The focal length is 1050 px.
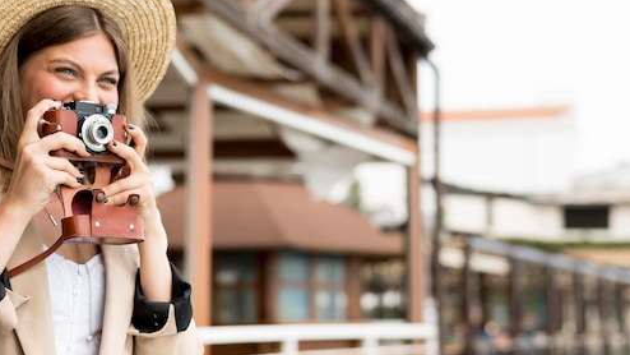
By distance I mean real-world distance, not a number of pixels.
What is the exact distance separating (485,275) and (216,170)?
19.1ft

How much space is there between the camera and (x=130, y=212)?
5.35 feet

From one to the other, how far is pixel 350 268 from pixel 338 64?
4.02 metres

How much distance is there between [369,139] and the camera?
9529mm

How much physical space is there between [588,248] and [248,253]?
25968mm

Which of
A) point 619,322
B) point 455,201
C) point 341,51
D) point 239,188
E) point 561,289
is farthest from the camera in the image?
point 455,201

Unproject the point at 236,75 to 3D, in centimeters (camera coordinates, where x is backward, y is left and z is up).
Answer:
(-715, 53, 69)

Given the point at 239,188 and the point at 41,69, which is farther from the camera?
the point at 239,188

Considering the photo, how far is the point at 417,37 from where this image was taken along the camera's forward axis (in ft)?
33.5

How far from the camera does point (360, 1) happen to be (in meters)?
9.07

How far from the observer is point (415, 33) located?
33.0 ft

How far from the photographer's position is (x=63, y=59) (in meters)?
1.76

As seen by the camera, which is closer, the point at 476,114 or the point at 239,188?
the point at 239,188

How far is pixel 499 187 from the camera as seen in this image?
158 ft

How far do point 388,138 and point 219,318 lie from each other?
372 cm

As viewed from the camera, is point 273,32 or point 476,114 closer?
point 273,32

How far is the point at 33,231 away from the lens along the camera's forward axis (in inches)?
65.5

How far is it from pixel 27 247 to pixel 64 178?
0.53 feet

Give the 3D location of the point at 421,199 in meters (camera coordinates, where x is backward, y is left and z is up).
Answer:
(-10.82, -1.09, -0.23)

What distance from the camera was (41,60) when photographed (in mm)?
1776

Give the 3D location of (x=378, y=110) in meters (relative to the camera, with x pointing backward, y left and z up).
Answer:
(-9.10, -0.54, 0.58)

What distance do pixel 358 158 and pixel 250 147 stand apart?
1.27 m

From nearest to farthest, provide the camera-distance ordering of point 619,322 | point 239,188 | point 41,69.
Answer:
point 41,69, point 239,188, point 619,322
